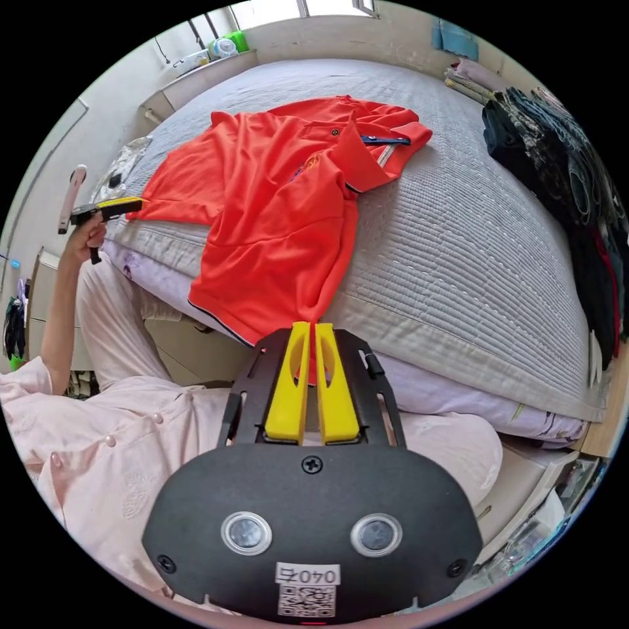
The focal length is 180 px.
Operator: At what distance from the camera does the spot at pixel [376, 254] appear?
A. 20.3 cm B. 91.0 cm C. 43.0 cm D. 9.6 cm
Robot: A.
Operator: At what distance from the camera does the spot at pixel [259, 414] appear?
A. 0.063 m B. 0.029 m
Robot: A.
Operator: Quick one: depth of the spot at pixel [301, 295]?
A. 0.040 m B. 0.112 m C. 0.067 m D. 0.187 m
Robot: D.
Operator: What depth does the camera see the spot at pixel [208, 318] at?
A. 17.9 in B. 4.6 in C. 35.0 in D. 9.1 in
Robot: D.
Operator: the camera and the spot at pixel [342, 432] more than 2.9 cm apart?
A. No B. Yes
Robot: B.
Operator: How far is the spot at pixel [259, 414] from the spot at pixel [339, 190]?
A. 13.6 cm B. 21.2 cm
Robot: B.
